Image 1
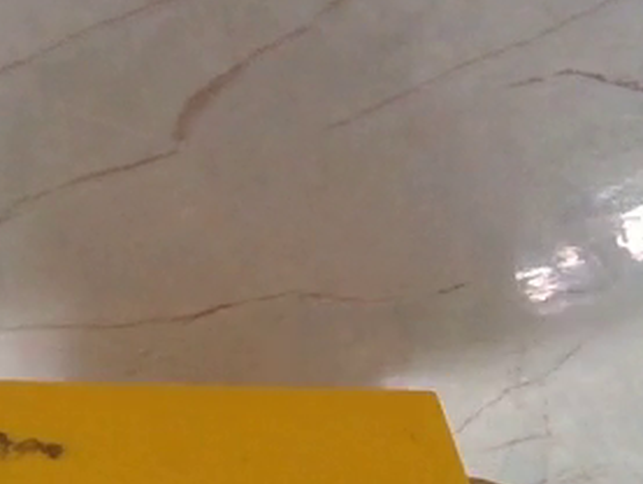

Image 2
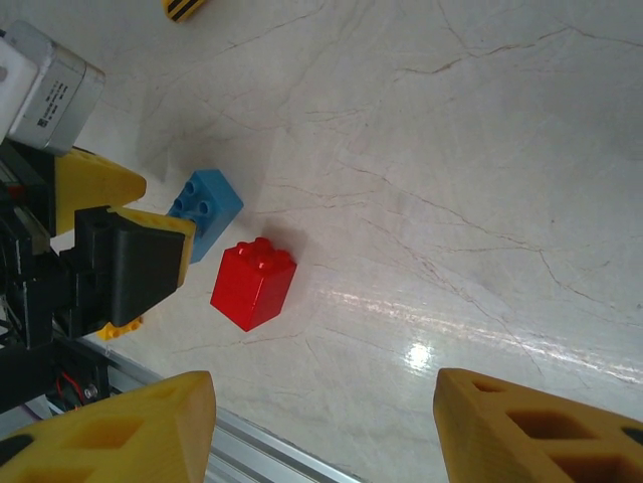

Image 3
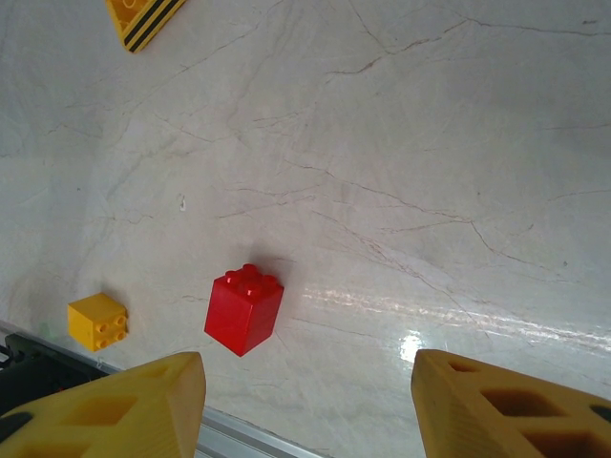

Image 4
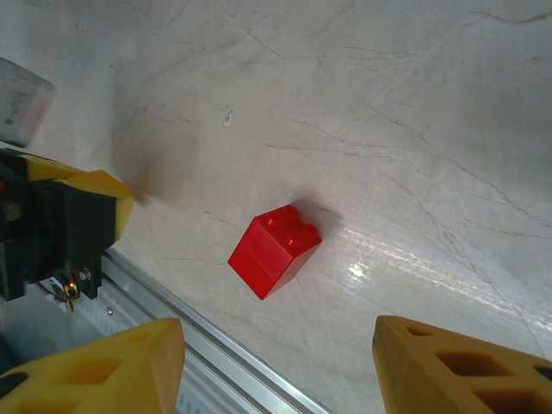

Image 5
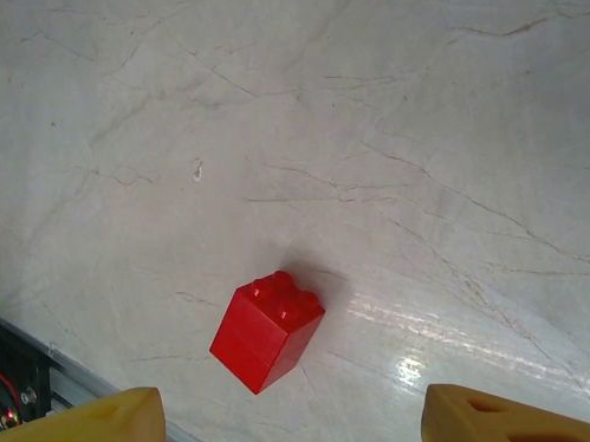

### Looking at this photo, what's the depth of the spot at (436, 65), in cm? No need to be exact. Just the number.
17

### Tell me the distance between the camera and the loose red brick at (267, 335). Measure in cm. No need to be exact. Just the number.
19

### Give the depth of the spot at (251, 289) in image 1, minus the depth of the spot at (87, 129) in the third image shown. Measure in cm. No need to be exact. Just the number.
-20

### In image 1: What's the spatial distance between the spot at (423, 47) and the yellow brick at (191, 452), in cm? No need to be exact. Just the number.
5

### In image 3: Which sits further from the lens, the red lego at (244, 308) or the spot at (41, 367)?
spot at (41, 367)

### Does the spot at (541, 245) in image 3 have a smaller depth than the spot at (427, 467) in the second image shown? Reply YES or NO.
YES

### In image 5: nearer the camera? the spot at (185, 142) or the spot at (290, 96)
spot at (290, 96)

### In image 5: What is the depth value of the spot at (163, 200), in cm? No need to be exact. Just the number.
26

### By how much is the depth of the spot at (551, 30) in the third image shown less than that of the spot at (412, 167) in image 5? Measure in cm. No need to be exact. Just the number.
4

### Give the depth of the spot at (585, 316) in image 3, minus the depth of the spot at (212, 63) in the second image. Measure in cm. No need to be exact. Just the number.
-9

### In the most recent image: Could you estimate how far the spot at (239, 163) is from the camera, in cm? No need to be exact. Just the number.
23

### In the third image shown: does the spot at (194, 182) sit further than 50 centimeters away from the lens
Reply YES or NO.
NO

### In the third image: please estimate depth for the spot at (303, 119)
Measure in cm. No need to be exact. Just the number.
21

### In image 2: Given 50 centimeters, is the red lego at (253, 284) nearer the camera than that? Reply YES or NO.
YES

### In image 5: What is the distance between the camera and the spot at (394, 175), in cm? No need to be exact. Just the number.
19

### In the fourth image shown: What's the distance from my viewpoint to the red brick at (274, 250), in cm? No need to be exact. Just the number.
18

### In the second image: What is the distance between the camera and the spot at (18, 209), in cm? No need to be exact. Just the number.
17

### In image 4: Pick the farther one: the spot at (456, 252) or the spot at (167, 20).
spot at (167, 20)

